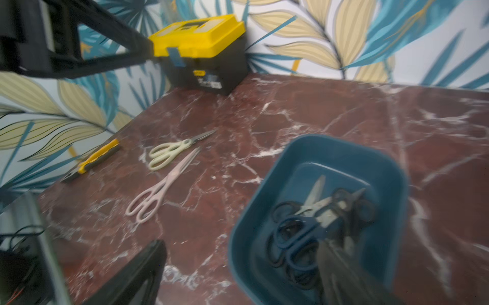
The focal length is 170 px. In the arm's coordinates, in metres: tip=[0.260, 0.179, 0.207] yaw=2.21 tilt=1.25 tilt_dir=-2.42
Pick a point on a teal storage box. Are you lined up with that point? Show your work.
Teal storage box: at (264, 200)
Where the gripper would land if lowered straight down: (272, 296)
Gap right in the image ≈ 0.004 m
Gap up in the image ≈ 0.112 m
Image right, in the arm's axes = (cos(yaw), sin(yaw)) = (cos(2.21), sin(2.21)) = (-0.597, 0.803)
Image up, in the arm's axes = (-sin(yaw), cos(yaw)) = (-0.803, -0.597)
Move = gap right × image right + gap up × image up = 0.004 × (-0.597, 0.803) + 0.112 × (-0.803, -0.597) = (-0.092, -0.064) m
Goal = tip + move = (0.260, 0.179) + (-0.092, -0.064) = (0.168, 0.115) m
Length of the move = √((-0.092)² + (-0.064)²) = 0.112 m
Lined up (within 0.02 m)? 0.112 ≥ 0.02, so no
